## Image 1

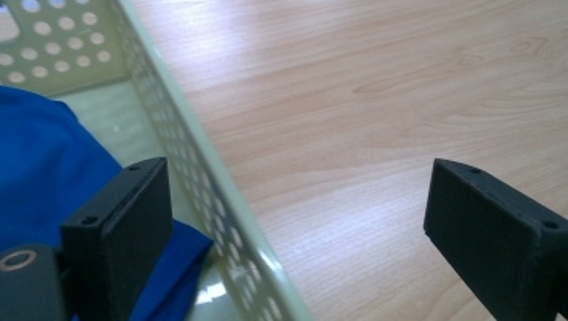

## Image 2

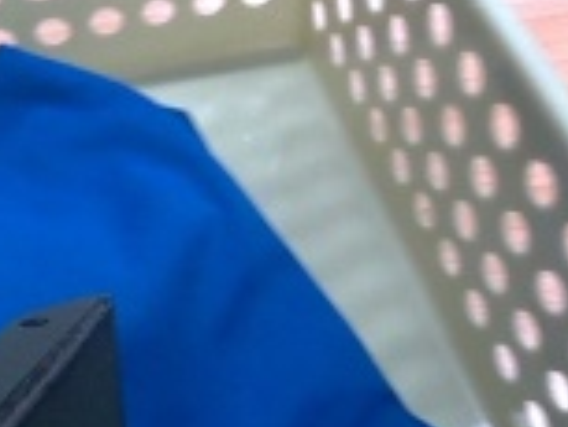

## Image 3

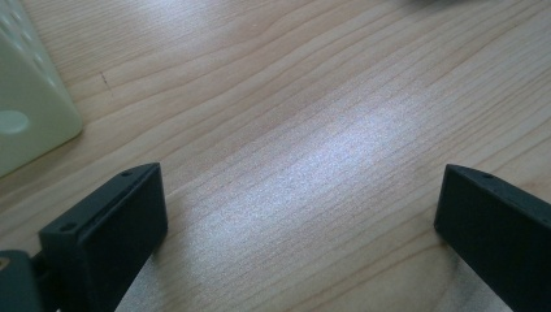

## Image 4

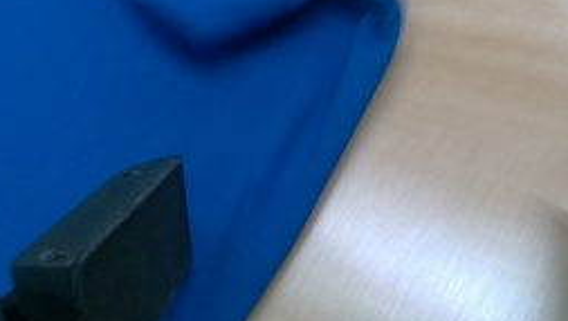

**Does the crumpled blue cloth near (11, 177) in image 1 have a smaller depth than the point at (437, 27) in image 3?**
no

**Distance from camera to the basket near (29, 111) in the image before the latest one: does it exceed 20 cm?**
no

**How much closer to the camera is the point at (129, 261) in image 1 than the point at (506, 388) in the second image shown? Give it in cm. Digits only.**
11

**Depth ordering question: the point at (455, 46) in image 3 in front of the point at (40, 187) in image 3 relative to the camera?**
no

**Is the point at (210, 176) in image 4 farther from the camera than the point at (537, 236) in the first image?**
yes

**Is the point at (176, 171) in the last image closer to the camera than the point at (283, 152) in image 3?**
yes

